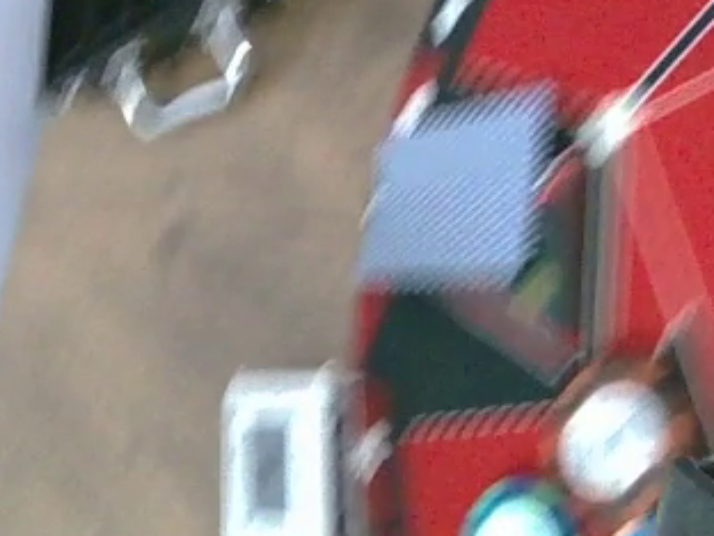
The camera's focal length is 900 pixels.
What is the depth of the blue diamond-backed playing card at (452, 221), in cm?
32.7
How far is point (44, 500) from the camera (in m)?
0.560
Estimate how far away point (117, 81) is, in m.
0.511
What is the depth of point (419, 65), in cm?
35.4
